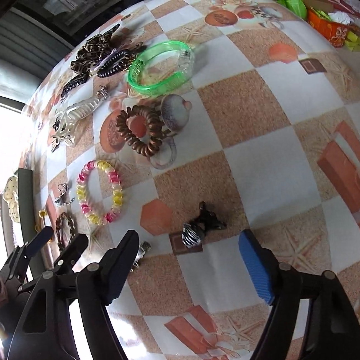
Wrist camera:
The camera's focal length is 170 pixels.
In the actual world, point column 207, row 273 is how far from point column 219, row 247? Approx. 24 millimeters.
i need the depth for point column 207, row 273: Approx. 121 millimeters.
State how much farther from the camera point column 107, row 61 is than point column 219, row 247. Approx. 62 millimeters.
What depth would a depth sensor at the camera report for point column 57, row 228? Approx. 189 millimeters.
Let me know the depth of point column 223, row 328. Approx. 108 millimeters.
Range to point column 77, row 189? Approx. 174 millimeters.
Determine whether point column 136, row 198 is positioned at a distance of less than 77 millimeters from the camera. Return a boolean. False
